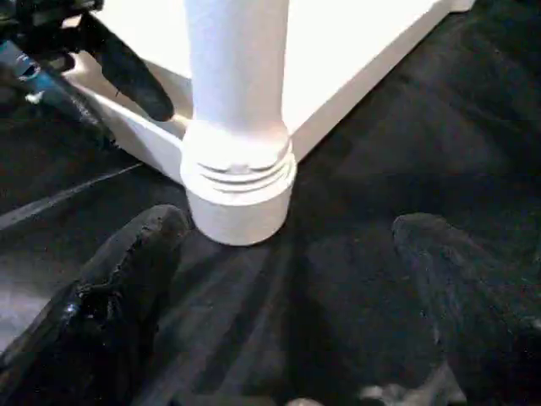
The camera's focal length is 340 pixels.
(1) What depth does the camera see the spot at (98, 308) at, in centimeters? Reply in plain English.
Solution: The distance between the lens and the spot at (98, 308) is 6.4 cm.
